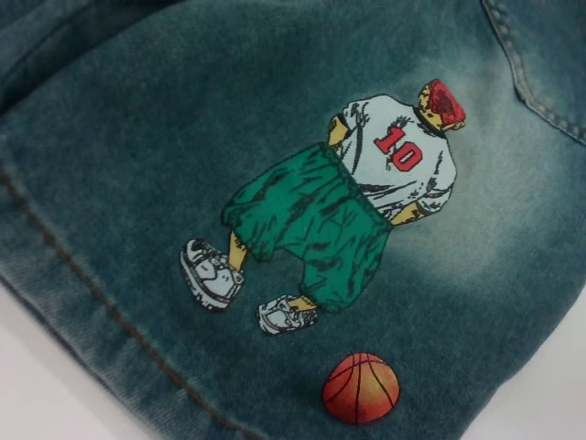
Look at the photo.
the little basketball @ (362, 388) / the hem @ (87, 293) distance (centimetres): 10.4
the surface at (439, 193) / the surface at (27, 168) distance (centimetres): 17.0
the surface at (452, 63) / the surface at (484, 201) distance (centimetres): 7.3
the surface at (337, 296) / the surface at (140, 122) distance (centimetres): 9.7
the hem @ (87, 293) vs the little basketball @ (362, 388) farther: little basketball
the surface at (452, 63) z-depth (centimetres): 28.5
